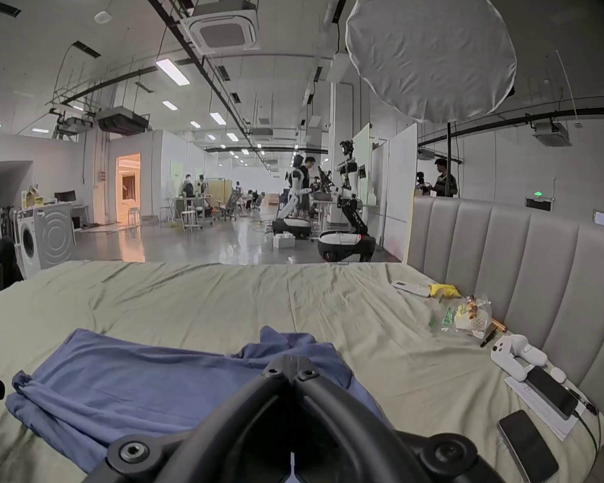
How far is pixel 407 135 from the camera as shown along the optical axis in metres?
2.545

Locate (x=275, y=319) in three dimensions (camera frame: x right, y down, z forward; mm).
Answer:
(-68, 199, 558)

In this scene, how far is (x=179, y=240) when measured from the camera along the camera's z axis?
3960 mm

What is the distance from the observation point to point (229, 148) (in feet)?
22.020

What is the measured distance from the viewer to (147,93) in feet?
16.813

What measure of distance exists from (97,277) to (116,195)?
7.113 m

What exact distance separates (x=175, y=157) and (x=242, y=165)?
2.230 metres

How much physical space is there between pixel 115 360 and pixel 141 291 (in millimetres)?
369

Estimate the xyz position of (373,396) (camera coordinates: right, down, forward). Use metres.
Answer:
(0.123, 0.256, 0.313)

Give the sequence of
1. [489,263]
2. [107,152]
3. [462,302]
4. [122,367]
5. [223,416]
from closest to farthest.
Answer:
[223,416]
[122,367]
[489,263]
[462,302]
[107,152]

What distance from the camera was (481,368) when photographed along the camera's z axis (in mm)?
344

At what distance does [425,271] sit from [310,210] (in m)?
3.992

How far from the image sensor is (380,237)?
3.589 m

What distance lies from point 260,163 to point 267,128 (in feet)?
4.230

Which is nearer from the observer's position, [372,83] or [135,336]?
[135,336]

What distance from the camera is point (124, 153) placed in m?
5.483

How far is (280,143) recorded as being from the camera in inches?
284.97

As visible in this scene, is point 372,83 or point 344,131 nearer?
point 372,83

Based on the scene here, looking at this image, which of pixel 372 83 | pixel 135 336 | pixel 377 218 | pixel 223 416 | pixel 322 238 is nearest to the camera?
pixel 223 416

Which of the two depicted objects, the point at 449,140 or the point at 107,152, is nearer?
the point at 449,140

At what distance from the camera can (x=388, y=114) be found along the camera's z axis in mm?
6028

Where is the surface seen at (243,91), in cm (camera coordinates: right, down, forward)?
(-183.5, -495.0, 635.4)

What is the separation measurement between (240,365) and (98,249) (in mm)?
4654
